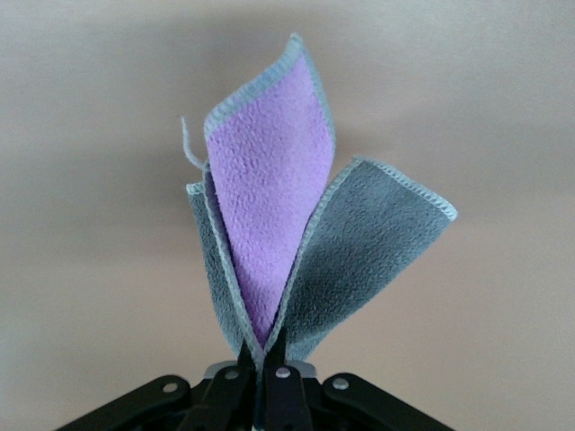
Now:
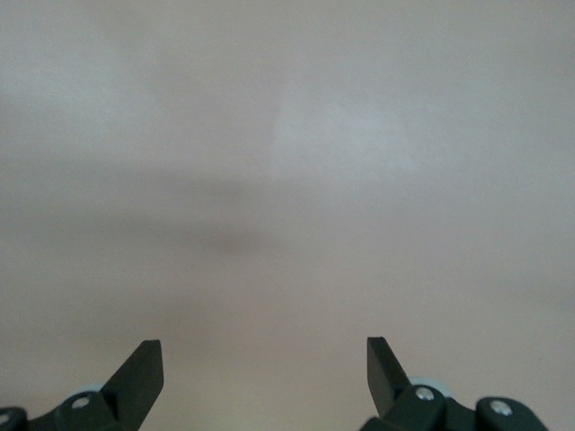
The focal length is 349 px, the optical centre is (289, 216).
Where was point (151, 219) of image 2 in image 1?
[70, 234]
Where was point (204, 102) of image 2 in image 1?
[49, 16]
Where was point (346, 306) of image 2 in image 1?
[394, 309]
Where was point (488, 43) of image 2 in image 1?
out of view
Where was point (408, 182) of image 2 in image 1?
[501, 93]
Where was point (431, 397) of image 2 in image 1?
on the gripper
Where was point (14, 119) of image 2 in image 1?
out of view
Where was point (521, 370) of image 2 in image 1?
out of view
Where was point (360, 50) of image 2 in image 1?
out of view
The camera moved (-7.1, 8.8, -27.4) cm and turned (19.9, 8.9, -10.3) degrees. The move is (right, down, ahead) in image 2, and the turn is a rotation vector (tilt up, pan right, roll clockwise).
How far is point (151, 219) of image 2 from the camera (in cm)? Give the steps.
Same point in image 1: (70, 234)
Lens distortion: small
Corrected for the turn = (70, 234) rotated by (-19.9, -8.9, 10.3) degrees = (-45, 318)
Disparity in x = -45 − 151 = -196 px
Pixels from centre = -45 − 289 = -334 px
Depth = (focal length × move right − pixels from centre × move ahead) / disparity = (349 × (-7.1) − (-334) × (-27.4)) / (-196) = (-2477.9 − 9151.6) / (-196) = -11629.5 / (-196) = 59.3 cm
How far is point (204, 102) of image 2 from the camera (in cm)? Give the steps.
Same point in image 1: (49, 16)
Lens distortion: small
Corrected for the turn = (49, 16) rotated by (-19.9, -8.9, 10.3) degrees = (34, 101)
Disparity in x = 34 − 204 = -170 px
Pixels from centre = 34 − 289 = -255 px
Depth = (focal length × move right − pixels from centre × move ahead) / disparity = (349 × (-7.1) − (-255) × (-27.4)) / (-170) = (-2477.9 − 6987) / (-170) = -9464.9 / (-170) = 55.7 cm
